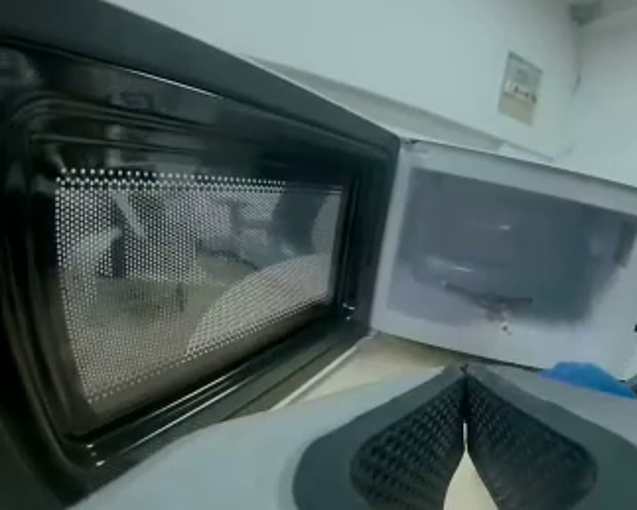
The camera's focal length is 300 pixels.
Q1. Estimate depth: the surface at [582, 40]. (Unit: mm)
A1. In camera coordinates, the surface at [582, 40] has a depth of 1659 mm.

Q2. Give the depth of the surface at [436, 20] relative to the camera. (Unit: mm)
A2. Looking through the camera, the surface at [436, 20] is about 1604 mm away.

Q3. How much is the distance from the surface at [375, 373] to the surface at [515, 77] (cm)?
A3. A string stretched from the surface at [375, 373] to the surface at [515, 77] would measure 260.8 cm.

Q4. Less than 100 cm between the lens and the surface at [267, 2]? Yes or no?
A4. no

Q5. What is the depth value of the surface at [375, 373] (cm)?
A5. Looking through the camera, the surface at [375, 373] is about 32.6 cm away.

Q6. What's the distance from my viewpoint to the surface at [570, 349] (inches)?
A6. Seen from the camera, the surface at [570, 349] lies at a depth of 10.3 in.

